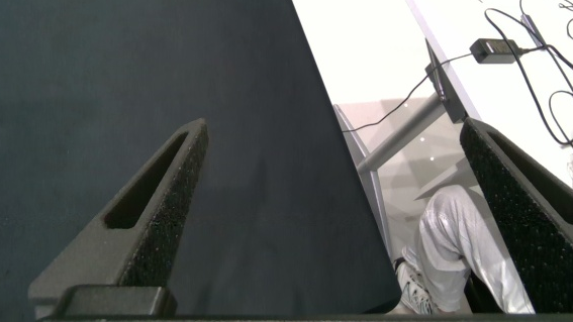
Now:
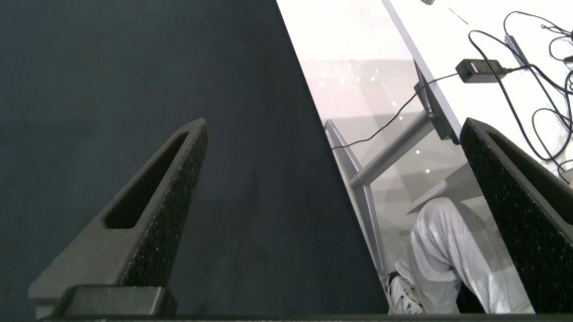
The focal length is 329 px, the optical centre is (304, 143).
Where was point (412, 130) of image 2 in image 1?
[422, 114]
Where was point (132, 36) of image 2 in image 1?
[132, 13]
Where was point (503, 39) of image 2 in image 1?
[520, 19]
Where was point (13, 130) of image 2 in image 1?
[8, 110]
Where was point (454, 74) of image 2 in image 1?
[468, 54]
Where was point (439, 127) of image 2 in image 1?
[451, 110]
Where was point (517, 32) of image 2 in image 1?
[534, 11]
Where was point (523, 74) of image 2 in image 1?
[541, 54]
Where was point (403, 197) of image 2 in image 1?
[411, 183]
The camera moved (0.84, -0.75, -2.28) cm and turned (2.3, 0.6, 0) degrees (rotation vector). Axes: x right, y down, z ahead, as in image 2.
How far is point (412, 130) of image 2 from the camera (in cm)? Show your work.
Same point in image 1: (422, 114)
Lens distortion: small
Without the rotation = (422, 114) rotated by (-2.3, -0.6, 0) degrees = (418, 127)
Shift in x = 418 - 412 = 6 px, too small to triangulate
Depth by eye ≈ 89.5 cm
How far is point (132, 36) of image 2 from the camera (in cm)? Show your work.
Same point in image 1: (132, 13)
Lens distortion: small
Without the rotation = (132, 13) rotated by (-2.3, -0.6, 0) degrees = (130, 27)
Shift in y = 27 - 36 = -9 px, too small to triangulate
Depth by eye ≈ 52.5 cm
